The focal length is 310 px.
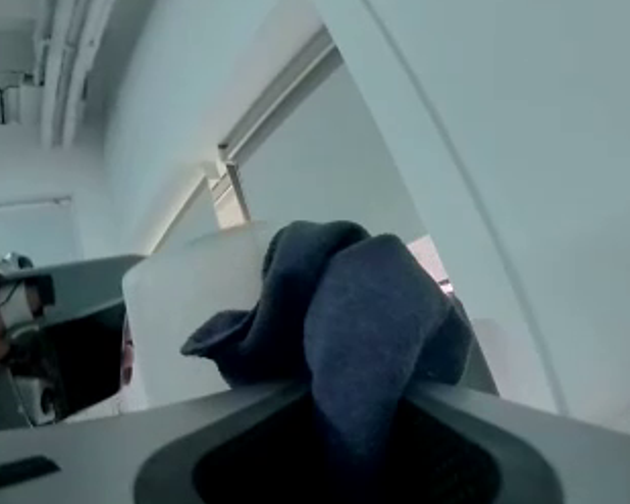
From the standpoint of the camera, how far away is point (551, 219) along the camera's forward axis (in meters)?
0.359

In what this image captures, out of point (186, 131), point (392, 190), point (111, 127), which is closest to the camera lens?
point (392, 190)

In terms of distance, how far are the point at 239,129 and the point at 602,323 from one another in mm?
1180

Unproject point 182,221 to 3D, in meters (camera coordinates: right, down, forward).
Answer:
(-0.670, -0.147, 1.522)

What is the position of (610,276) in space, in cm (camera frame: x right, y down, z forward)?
(40.6, 4.2, 31.2)

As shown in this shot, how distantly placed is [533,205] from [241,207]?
1.006m

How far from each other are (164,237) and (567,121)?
1913mm

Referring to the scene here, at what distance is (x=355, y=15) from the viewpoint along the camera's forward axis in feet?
1.648

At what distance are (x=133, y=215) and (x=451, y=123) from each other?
1792mm

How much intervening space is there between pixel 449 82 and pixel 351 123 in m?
0.386

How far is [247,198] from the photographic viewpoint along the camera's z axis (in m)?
1.164

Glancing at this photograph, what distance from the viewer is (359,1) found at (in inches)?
19.32

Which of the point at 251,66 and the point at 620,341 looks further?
the point at 251,66

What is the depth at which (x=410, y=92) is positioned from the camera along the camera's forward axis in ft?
1.525

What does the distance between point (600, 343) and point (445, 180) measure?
353 millimetres

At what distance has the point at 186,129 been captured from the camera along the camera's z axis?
1067 millimetres

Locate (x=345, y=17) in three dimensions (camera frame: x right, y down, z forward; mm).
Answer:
(47, -469, 519)

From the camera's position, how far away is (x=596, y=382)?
0.339 metres

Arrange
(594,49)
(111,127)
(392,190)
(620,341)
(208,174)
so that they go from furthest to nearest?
(111,127)
(208,174)
(392,190)
(620,341)
(594,49)

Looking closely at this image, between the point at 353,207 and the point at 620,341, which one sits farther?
the point at 353,207

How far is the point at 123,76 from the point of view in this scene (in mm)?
1661

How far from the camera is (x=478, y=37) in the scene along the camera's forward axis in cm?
37.1

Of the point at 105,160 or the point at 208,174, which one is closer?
the point at 208,174
